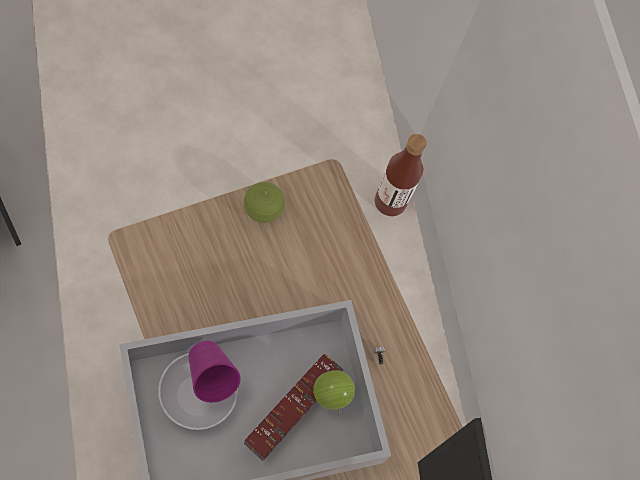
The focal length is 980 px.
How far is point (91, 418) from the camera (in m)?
1.56
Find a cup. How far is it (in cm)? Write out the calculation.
Position in the image: (215, 377)
Opposite edges: (210, 341), (219, 401)
Apparent size = √((219 - 210)² + (401 - 341)²) = 61 px
Real size ≈ 9.5 cm
Depth = focal length · real size / apparent size = 980 · 9.5 / 61 = 152.6 cm
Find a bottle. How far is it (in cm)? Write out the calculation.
Position in the image: (401, 177)
Opposite edges: (387, 167), (418, 182)
Apparent size = √((418 - 387)² + (182 - 167)²) = 34 px
Real size ≈ 5.9 cm
Depth = focal length · real size / apparent size = 980 · 5.9 / 34 = 170.1 cm
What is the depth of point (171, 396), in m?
1.58
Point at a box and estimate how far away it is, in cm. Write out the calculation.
Position in the image: (288, 410)
Opposite edges: (253, 451), (333, 362)
Apparent size = √((333 - 253)² + (451 - 362)²) = 120 px
Real size ≈ 19.4 cm
Depth = focal length · real size / apparent size = 980 · 19.4 / 120 = 158.4 cm
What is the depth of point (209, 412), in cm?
158.3
